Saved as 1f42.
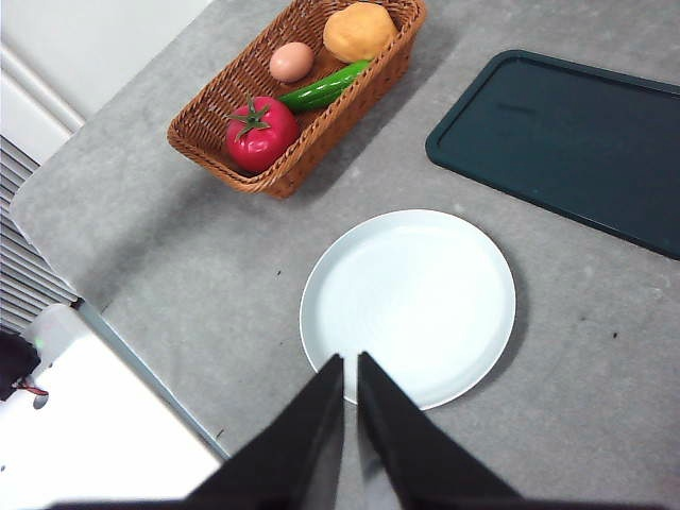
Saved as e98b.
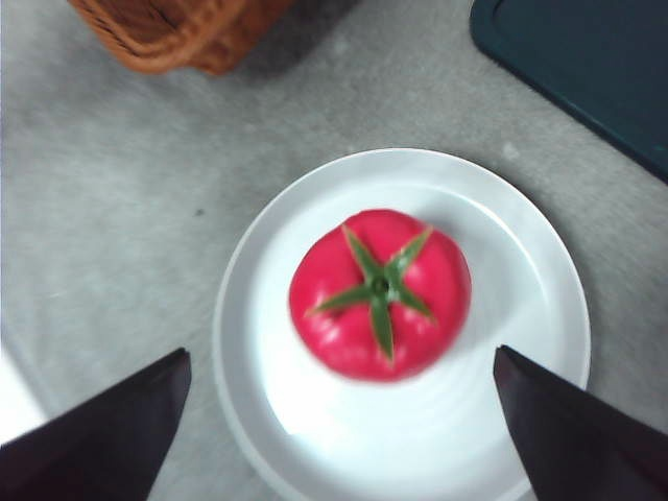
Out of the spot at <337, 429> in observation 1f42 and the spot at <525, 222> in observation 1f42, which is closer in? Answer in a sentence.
Comparing the spot at <337, 429> in observation 1f42 with the spot at <525, 222> in observation 1f42, the nearer to the camera is the spot at <337, 429> in observation 1f42.
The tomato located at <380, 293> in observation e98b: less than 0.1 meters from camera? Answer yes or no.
no
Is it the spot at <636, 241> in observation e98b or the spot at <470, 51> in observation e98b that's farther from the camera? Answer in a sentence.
Comparing how far the spot at <636, 241> in observation e98b and the spot at <470, 51> in observation e98b are from the camera, the farther is the spot at <470, 51> in observation e98b.
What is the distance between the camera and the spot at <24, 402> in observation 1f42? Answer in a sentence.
The estimated depth of the spot at <24, 402> in observation 1f42 from the camera is 0.514 meters.
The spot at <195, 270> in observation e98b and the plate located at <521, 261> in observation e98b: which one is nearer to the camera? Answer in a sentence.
Comparing how far the spot at <195, 270> in observation e98b and the plate located at <521, 261> in observation e98b are from the camera, the nearer is the plate located at <521, 261> in observation e98b.
